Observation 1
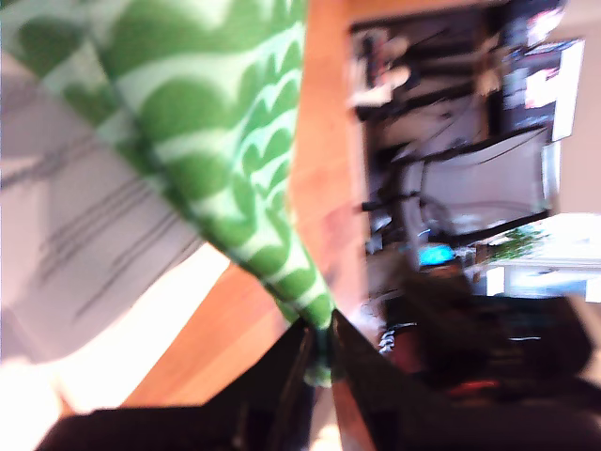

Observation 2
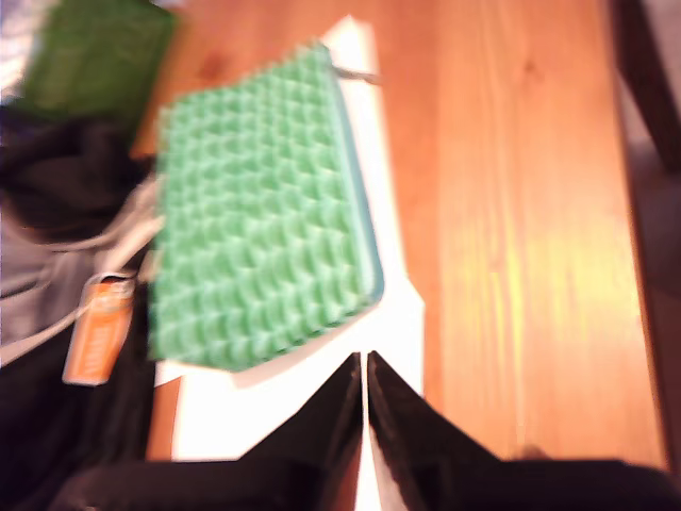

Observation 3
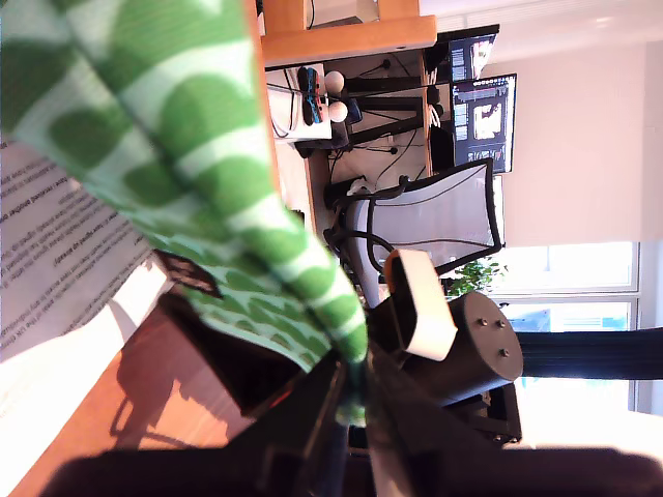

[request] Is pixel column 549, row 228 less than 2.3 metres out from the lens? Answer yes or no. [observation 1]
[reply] no
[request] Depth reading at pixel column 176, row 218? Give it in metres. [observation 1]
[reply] 0.22 metres
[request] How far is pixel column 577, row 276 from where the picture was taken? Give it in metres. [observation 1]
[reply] 3.50 metres
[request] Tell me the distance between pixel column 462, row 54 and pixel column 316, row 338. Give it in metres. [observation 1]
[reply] 3.02 metres
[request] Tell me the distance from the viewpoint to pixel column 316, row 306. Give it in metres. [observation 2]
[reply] 0.27 metres
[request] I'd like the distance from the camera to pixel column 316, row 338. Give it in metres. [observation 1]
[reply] 0.12 metres
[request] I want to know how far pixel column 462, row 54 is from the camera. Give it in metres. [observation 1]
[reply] 2.73 metres
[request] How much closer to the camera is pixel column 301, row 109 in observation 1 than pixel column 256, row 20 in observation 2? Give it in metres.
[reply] 0.08 metres
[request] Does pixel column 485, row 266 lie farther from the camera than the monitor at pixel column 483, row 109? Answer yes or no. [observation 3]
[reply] yes
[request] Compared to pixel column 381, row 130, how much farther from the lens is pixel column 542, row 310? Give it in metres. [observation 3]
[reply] 0.93 metres
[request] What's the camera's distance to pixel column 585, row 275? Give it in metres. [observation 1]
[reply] 3.47 metres
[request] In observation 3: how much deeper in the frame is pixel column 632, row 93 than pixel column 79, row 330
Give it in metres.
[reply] 2.86 metres
